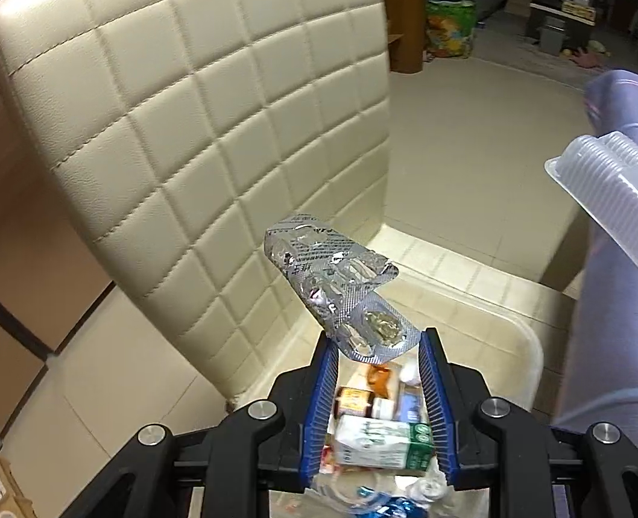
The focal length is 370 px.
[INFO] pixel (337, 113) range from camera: 0.387 m
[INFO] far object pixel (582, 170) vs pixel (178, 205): pixel (178, 205)
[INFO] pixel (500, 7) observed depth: 3.116 m
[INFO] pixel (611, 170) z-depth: 0.110 m
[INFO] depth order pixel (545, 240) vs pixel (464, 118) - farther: pixel (464, 118)
